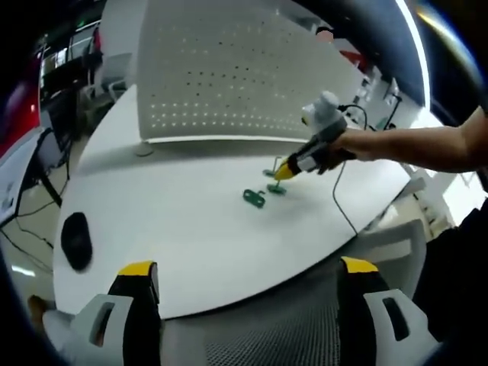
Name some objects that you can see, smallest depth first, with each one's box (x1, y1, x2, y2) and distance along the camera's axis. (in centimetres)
- green plastic hook: [242, 189, 265, 208], 30.1 cm
- green plastic hook: [267, 181, 287, 195], 34.4 cm
- green plastic hook: [263, 156, 281, 178], 38.0 cm

